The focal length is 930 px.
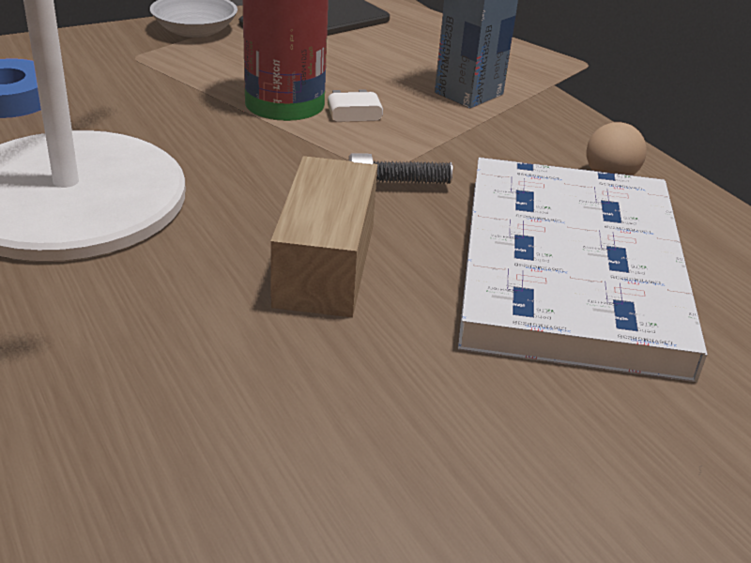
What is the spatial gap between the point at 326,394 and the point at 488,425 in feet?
0.279

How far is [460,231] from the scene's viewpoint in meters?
0.618

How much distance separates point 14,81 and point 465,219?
38.8cm

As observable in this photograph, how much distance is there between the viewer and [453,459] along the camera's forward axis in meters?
0.449

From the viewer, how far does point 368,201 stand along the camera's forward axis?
1.810ft

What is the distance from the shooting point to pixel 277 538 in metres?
0.405

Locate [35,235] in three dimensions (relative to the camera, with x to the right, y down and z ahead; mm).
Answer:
(-205, -27, 558)

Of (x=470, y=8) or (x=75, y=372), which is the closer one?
(x=75, y=372)

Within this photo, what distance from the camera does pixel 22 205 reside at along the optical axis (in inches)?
23.00

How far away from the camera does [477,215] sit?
0.596 m

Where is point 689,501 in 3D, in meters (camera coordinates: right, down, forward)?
(0.148, 0.104, 0.437)

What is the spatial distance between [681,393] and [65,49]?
2.001ft

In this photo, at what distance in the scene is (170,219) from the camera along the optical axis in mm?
600

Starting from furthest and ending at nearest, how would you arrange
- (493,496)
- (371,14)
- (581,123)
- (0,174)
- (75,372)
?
(371,14), (581,123), (0,174), (75,372), (493,496)

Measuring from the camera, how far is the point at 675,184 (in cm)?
69.0

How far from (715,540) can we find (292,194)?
29.6 centimetres

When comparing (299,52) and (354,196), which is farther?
(299,52)
